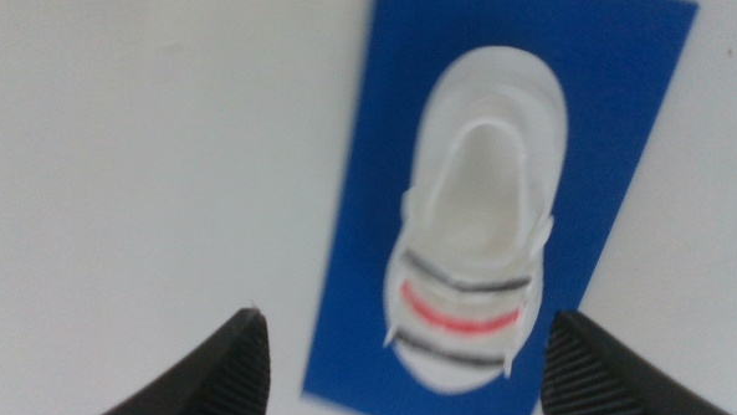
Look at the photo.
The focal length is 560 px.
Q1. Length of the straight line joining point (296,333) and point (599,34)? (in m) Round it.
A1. 0.16 meters

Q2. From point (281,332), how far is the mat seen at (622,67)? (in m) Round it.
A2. 0.17 meters

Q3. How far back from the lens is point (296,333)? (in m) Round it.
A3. 0.24 meters

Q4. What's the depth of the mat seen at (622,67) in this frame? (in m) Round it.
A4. 0.18 meters

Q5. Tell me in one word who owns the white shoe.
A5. Unknown

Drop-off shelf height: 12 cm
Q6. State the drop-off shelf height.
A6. The drop-off shelf height is 12 cm.

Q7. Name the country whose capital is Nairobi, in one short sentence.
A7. Nairobi is the capital of Kenya.

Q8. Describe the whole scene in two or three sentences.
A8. A small white shoe with dark and red stripes rests on a blue rectangle, which lies on a pale surface. Two dark gripper fingertips show at the bottom edge, and the picture is rather blurry.

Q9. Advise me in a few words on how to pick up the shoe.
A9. Grip its sides gently and lift.

